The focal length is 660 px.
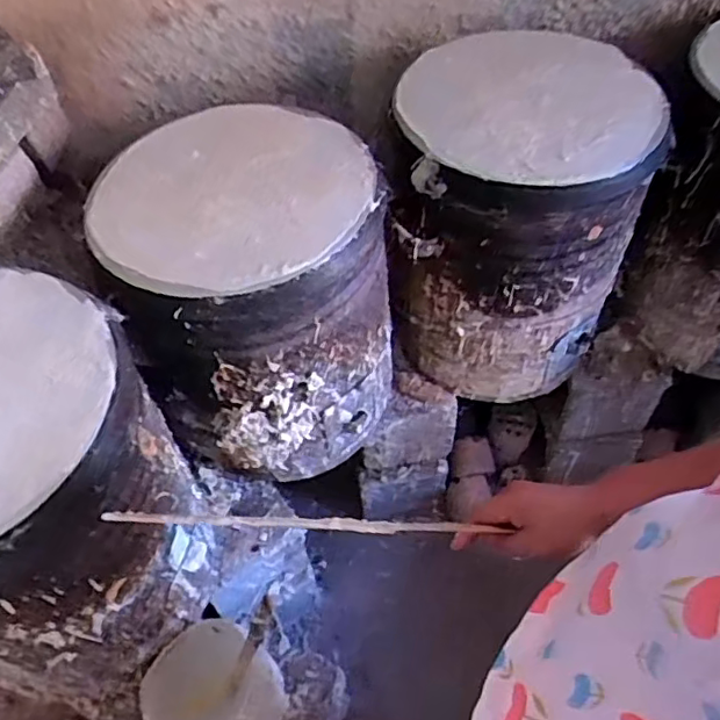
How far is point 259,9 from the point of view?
42.36 inches

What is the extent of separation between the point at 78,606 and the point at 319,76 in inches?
36.39

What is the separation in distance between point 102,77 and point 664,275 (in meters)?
1.037

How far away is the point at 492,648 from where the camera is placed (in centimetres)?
127.8

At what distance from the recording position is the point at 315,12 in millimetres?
1074

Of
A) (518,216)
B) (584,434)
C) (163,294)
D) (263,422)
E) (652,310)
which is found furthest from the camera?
(584,434)

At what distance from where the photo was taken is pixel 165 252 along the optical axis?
0.782 metres

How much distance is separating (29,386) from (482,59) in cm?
72.3

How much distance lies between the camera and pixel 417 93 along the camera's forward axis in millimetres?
920

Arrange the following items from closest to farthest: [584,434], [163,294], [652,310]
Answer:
[163,294]
[652,310]
[584,434]

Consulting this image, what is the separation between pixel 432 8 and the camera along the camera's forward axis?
1.061 metres

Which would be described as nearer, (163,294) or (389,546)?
(163,294)

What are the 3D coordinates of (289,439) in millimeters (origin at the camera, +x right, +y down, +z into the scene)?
(-103, 116, 965)

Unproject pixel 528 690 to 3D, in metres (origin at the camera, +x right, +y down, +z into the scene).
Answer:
(0.105, 0.205, 0.410)

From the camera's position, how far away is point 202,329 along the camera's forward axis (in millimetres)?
788

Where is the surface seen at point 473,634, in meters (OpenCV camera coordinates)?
(0.224, 0.542, 1.306)

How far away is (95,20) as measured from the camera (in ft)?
3.619

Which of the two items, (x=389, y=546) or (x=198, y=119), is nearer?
(x=198, y=119)

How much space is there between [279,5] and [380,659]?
118.6 cm

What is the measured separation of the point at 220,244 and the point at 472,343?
1.521ft

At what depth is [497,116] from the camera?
0.855 metres

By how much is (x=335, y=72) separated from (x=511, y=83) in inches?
14.86

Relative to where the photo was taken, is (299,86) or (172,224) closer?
(172,224)
